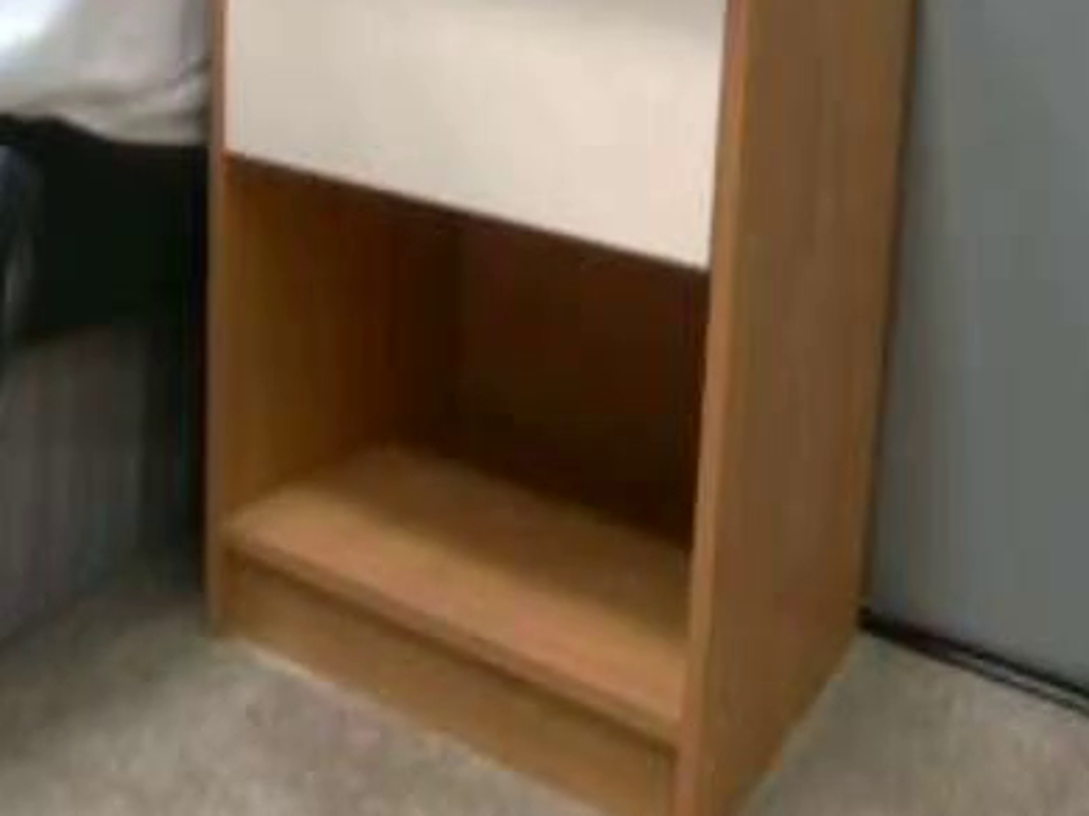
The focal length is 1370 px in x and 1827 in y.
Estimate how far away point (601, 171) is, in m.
0.749
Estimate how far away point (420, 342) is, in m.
1.130
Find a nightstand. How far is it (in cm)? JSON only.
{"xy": [565, 113], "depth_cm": 75.7}
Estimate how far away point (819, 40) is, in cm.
79.7
